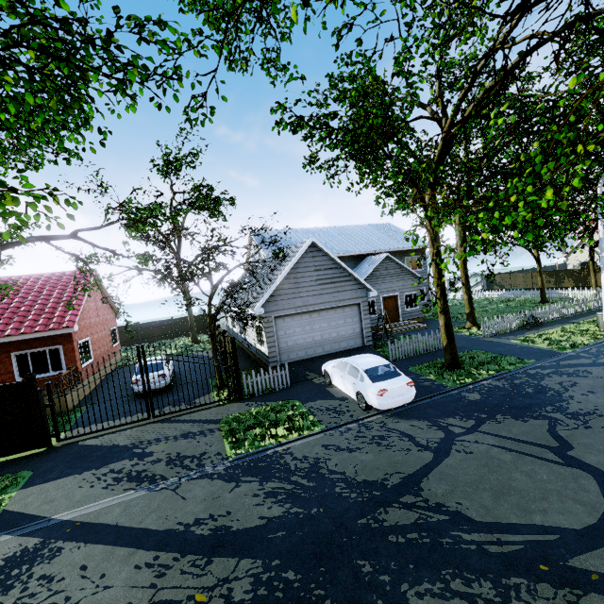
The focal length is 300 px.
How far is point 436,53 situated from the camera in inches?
212

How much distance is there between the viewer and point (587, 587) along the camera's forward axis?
13.6 feet

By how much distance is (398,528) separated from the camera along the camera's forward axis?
216 inches

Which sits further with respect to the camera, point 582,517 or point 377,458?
point 377,458

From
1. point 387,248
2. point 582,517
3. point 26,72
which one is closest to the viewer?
point 26,72

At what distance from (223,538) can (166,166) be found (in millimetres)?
20448

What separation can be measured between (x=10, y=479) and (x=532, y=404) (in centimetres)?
1558

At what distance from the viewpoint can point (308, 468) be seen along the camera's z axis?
7.61 meters

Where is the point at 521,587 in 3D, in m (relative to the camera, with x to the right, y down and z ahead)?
(3.10, 4.03, 4.27)

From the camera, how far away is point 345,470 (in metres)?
7.35

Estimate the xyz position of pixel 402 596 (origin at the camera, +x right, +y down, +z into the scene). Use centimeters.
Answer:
(144, 424, 434)

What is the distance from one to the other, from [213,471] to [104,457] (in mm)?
3951

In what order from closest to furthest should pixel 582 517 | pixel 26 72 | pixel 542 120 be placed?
pixel 26 72, pixel 542 120, pixel 582 517

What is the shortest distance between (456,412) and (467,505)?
405cm

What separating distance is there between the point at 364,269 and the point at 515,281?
32083mm

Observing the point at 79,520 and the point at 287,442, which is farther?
the point at 287,442

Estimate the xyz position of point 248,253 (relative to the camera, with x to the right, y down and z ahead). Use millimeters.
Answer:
(-5311, -4841, 30078)

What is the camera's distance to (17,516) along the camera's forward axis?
23.5 ft

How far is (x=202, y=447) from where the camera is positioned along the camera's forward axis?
9219mm

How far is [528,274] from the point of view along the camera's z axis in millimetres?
41188

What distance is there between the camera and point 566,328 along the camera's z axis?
56.5 ft

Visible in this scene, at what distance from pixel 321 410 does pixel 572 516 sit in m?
6.83

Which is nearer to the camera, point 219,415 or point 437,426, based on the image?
point 437,426
